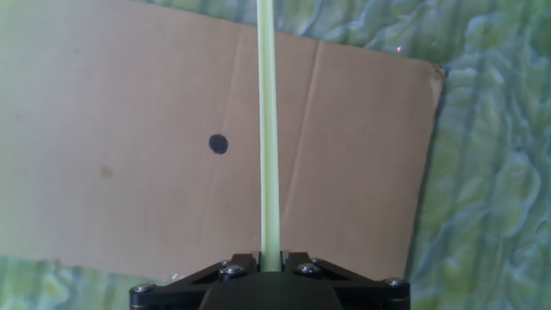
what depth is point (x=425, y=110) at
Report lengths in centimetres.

The camera is 44.0cm from point (x=425, y=110).

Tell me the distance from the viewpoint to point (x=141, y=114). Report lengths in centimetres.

Roughly 42.2cm.

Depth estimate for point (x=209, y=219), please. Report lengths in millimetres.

It's about 428mm away.

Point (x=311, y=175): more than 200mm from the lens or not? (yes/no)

Yes

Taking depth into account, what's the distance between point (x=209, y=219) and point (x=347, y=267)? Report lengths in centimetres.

approx 16.2cm

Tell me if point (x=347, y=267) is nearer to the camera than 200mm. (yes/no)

No

